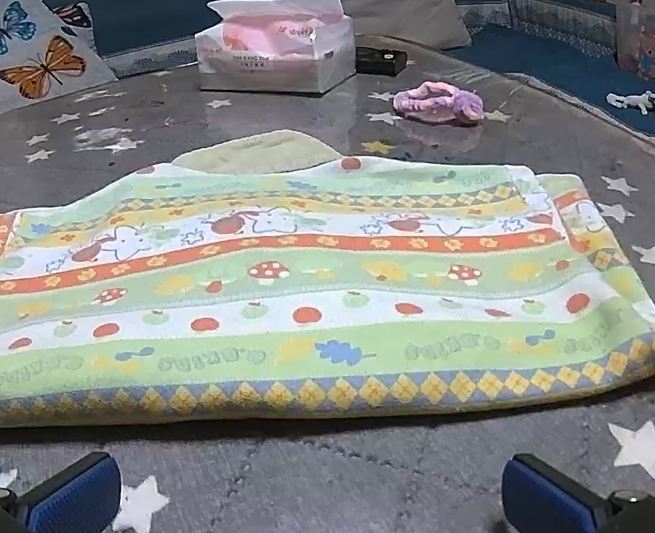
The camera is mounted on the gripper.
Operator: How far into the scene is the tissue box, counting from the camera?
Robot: The picture puts the tissue box at a depth of 0.474 m.
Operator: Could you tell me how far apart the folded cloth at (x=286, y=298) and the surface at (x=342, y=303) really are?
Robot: The surface at (x=342, y=303) lies at a distance from the folded cloth at (x=286, y=298) of about 0.020 m.
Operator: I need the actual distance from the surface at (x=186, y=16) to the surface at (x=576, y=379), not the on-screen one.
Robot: The direct distance between the surface at (x=186, y=16) and the surface at (x=576, y=379) works out to 1.871 m.
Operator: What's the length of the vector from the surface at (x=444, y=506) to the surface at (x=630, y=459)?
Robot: The estimated distance from the surface at (x=630, y=459) to the surface at (x=444, y=506) is 0.067 m.
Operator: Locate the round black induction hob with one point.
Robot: There isn't a round black induction hob in this view.
